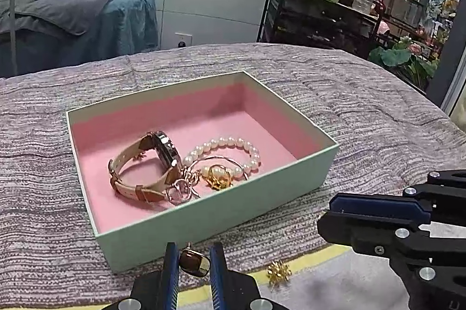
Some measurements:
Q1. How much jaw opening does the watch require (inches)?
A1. 2.2

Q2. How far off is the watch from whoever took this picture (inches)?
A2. 8.6

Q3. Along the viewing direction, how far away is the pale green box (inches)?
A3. 6.7

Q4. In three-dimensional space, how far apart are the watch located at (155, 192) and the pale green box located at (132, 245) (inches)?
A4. 2.3

